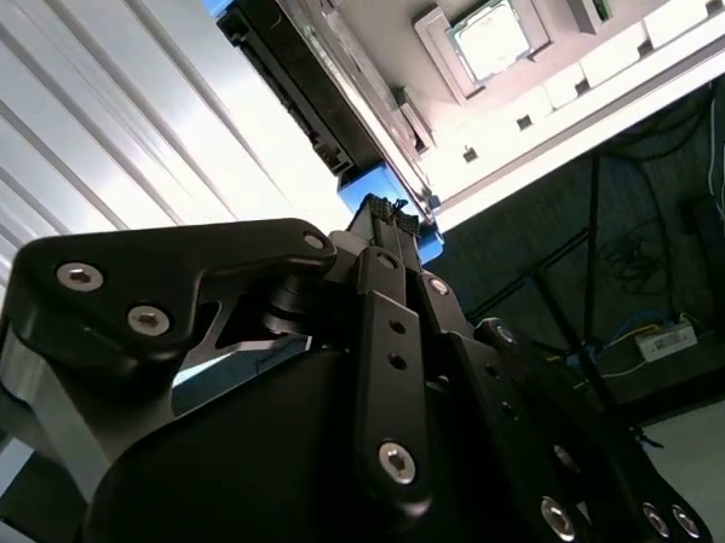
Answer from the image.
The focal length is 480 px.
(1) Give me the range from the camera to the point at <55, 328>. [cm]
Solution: about 6.7 centimetres
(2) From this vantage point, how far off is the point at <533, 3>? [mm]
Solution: about 261 millimetres
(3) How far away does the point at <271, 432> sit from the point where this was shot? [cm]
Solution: about 6.9 centimetres
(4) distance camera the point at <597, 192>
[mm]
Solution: about 1150 millimetres
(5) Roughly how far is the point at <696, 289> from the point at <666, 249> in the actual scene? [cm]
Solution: about 17.2 centimetres
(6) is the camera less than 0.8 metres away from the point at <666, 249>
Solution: no
